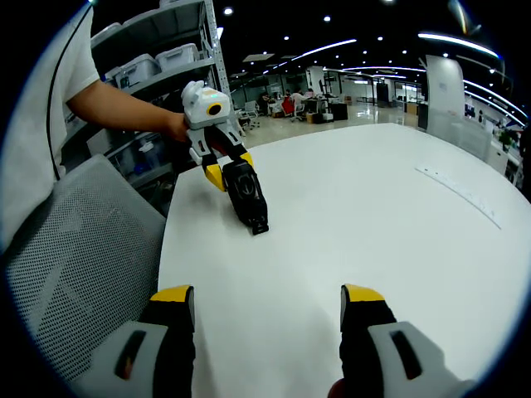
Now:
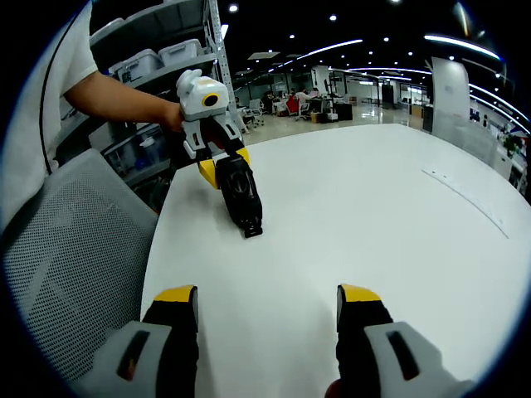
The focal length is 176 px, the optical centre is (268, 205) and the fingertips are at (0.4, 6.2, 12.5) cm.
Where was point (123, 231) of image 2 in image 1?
[132, 234]
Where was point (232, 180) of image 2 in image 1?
[240, 183]
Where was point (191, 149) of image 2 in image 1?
[197, 155]
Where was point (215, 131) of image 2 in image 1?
[218, 138]
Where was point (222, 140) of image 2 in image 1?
[225, 146]
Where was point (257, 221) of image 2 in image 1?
[264, 220]
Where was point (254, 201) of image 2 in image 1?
[259, 202]
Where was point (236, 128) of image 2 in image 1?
[237, 134]
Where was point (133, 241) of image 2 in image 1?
[143, 243]
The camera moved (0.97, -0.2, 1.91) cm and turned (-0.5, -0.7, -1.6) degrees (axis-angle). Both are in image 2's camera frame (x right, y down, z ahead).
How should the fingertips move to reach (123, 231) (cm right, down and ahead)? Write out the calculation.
Same point in image 1: (132, 234)
Lens distortion: too large to triangulate
Depth ≈ 20.4 cm
Right of the camera ≈ -22.9 cm
Down from the camera ≈ 4.2 cm
Offset = (right, down, depth) − fingertips = (-22.9, 4.2, 20.4) − (0.4, 6.2, 12.5) = (-23.3, -2.0, 7.9) cm
Between the fingers? no
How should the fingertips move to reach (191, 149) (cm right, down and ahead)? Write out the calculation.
Same point in image 1: (197, 155)
Lens distortion: too large to triangulate
Depth ≈ 24.5 cm
Right of the camera ≈ -12.0 cm
Down from the camera ≈ -8.7 cm
Offset = (right, down, depth) − fingertips = (-12.0, -8.7, 24.5) − (0.4, 6.2, 12.5) = (-12.4, -14.9, 12.0) cm
Between the fingers? no
